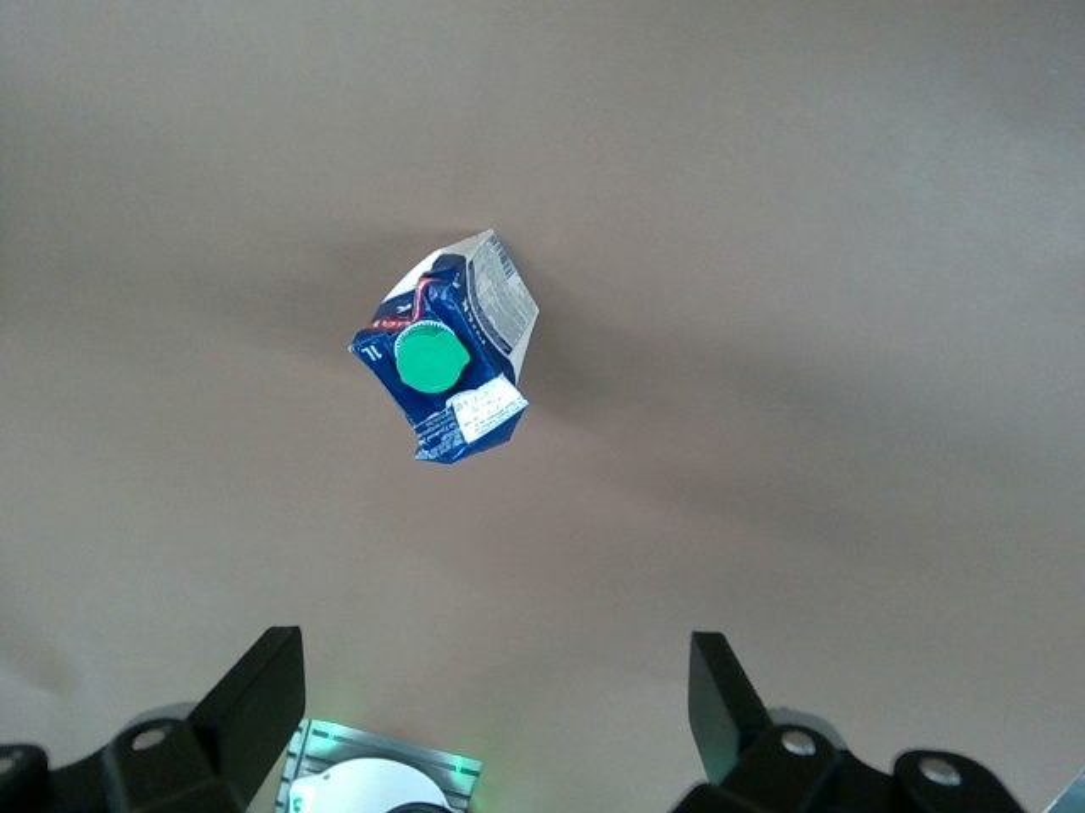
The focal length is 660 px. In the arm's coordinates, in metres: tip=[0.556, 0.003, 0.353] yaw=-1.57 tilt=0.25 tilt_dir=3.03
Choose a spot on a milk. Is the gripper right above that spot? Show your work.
Milk: pixel (446, 353)
Where the gripper would land: (538, 322)
Gap right in the image: about -0.037 m
Gap up in the image: about 0.032 m (measured in the arm's xy plane; from this camera angle, the point appears below the landing spot)
Image right, in the arm's axes = (cos(yaw), sin(yaw)) = (cos(-1.57), sin(-1.57)) = (0.001, -1.000)
Image up, in the arm's axes = (-sin(yaw), cos(yaw)) = (1.000, 0.001)
Move = gap right * image right + gap up * image up = -0.037 * (0.001, -1.000) + 0.032 * (1.000, 0.001) = (0.032, 0.037) m
Goal = tip + move = (0.556, 0.003) + (0.032, 0.037) = (0.588, 0.040) m
Distance to move = sqrt(0.032^2 + 0.037^2) = 0.049 m
Lined up (within 0.02 m)? 0.049 >= 0.02, so no
